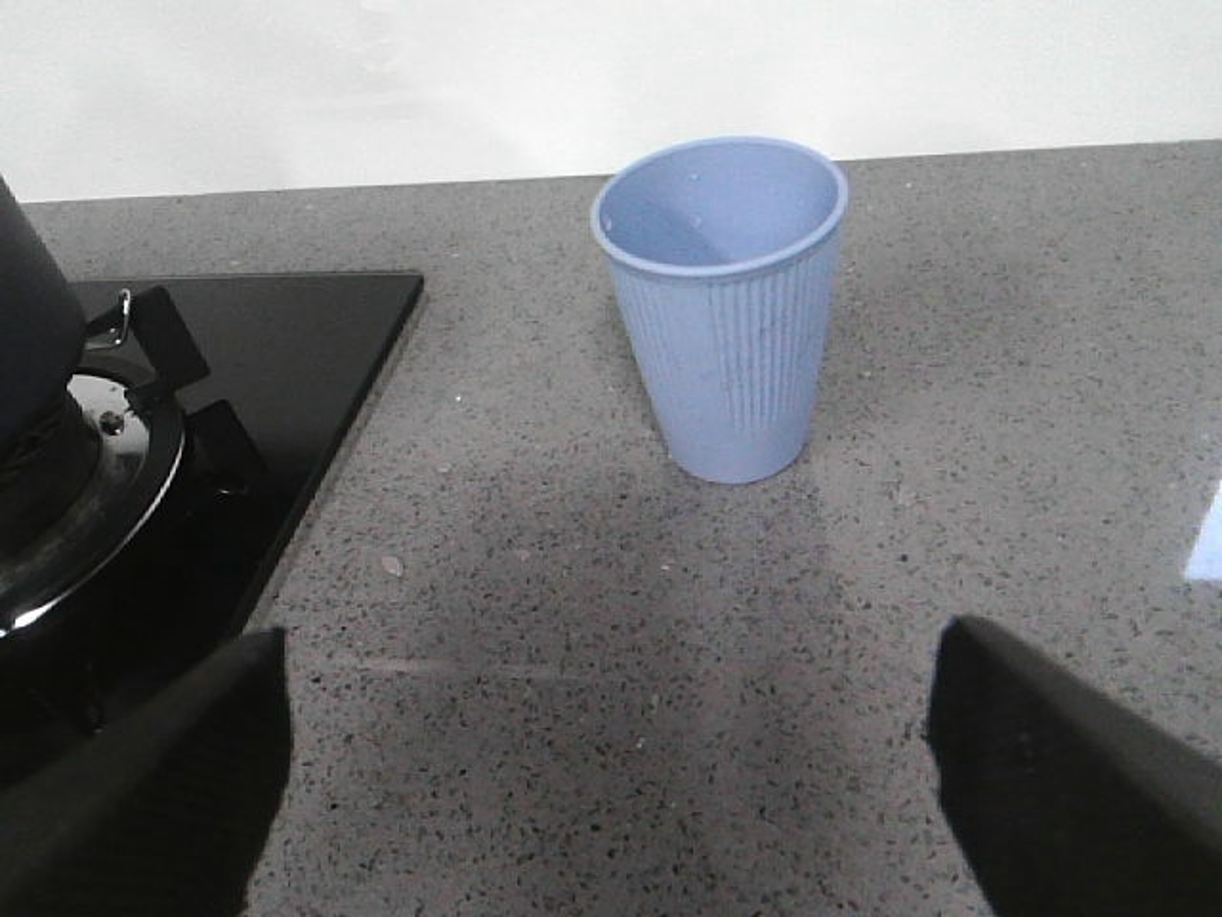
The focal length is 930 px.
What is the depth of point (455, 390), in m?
0.421
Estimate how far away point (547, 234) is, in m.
0.504
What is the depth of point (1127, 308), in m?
0.394
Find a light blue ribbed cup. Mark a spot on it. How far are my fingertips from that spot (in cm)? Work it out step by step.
Where the fingertips would meet: pixel (623, 692), depth ≈ 11.7 cm
Light blue ribbed cup: pixel (715, 230), depth ≈ 34.3 cm
Ahead = object depth - fingertip depth = 34.3 - 11.7 = 22.6 cm
Right of the fingertips ≈ 3.5 cm
Down from the fingertips ≈ -10.8 cm
Total distance = √(ahead² + right² + down²) = √(22.6² + 3.5² + (-10.8)²) = 25.3 cm
